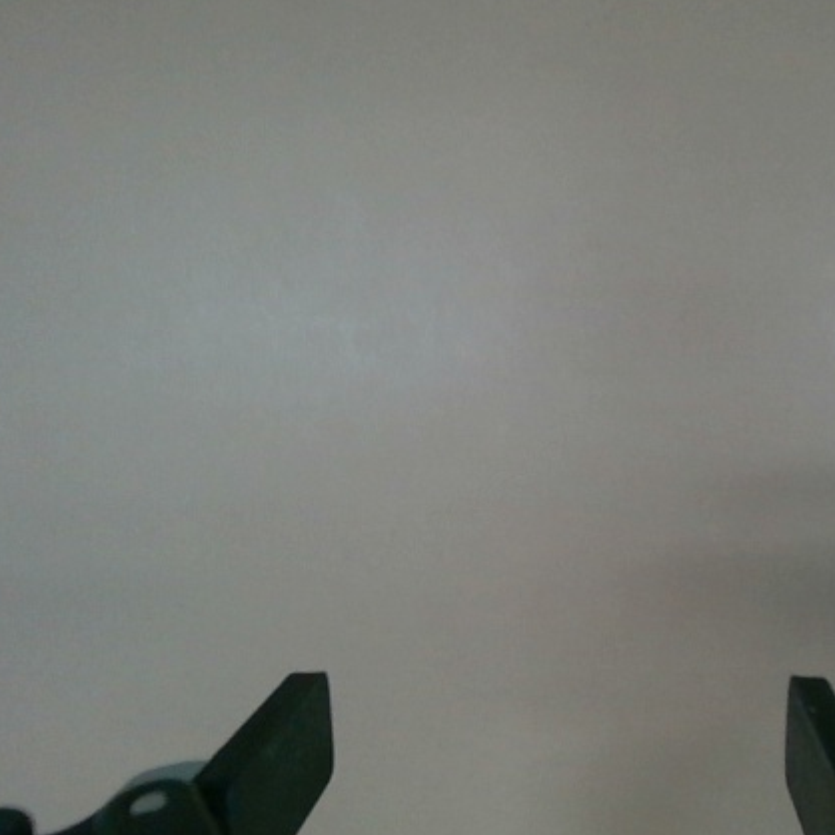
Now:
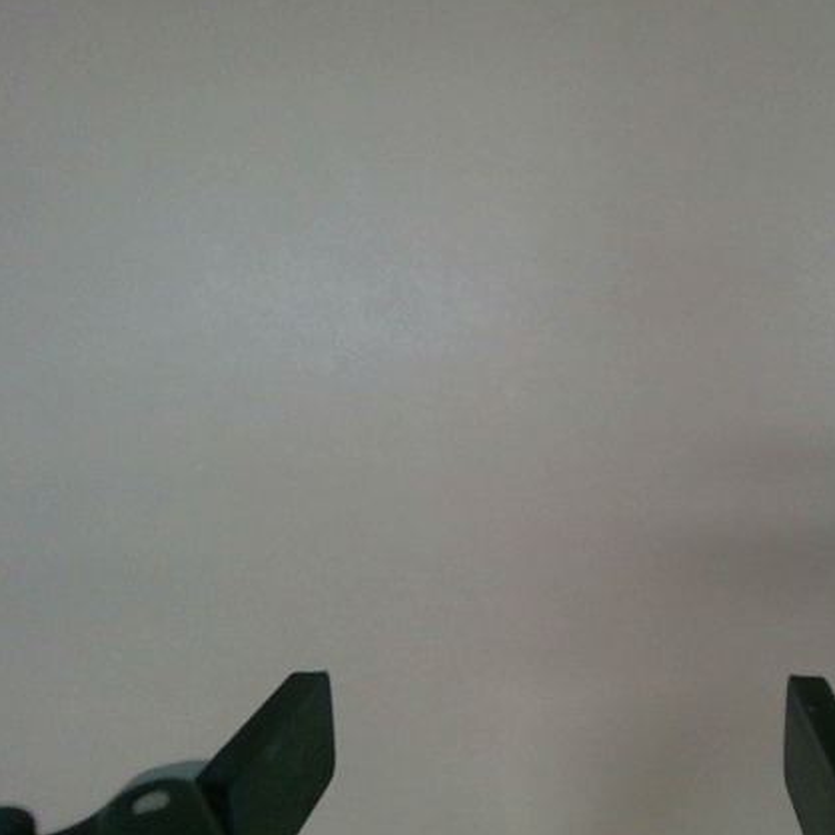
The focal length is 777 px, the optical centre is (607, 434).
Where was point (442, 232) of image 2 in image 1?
[436, 265]
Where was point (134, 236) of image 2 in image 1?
[127, 264]
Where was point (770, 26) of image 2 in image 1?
[767, 68]
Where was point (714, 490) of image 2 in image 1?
[706, 529]
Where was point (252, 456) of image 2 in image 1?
[239, 487]
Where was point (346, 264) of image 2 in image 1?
[339, 296]
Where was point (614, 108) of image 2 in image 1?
[611, 146]
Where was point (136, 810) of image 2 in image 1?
on the gripper
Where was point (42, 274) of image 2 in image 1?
[33, 300]
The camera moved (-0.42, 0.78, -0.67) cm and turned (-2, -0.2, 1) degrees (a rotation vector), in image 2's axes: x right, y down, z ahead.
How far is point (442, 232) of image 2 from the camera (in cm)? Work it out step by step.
Same point in image 1: (436, 265)
Lens distortion: small
Corrected for the turn = (436, 265) rotated by (2, 0.2, -1) degrees = (434, 240)
Disparity in x = 434 - 442 = -8 px, too small to triangulate
Depth by eye ≈ 61.5 cm
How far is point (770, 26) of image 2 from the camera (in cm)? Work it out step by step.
Same point in image 1: (767, 68)
Lens distortion: small
Corrected for the turn = (767, 68) rotated by (2, 0.2, -1) degrees = (766, 31)
Disparity in y = 31 - 26 = 5 px, too small to triangulate
Depth by eye ≈ 60.3 cm
